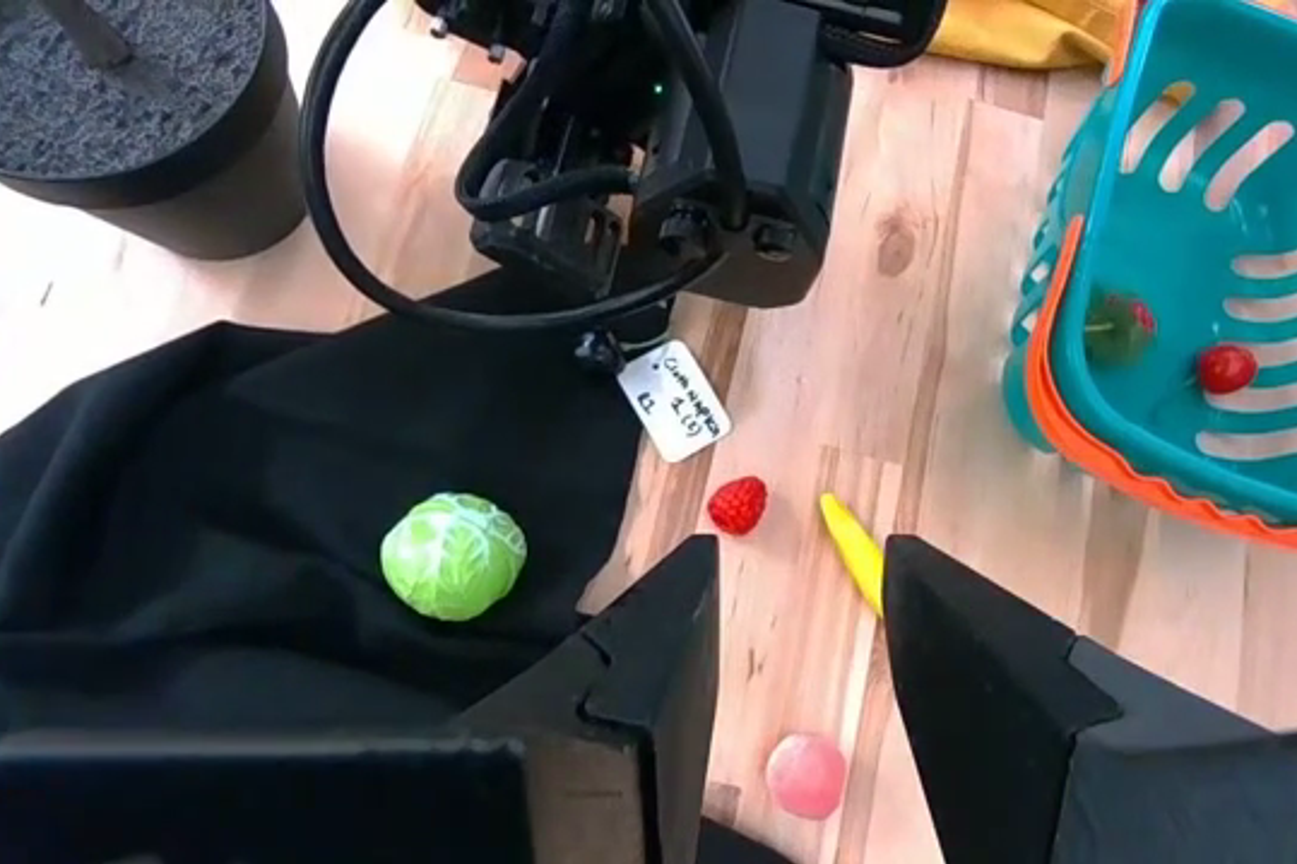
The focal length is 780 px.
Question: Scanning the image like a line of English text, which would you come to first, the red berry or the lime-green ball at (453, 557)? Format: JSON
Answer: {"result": "the lime-green ball"}

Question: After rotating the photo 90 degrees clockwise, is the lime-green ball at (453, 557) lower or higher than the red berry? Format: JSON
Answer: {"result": "higher"}

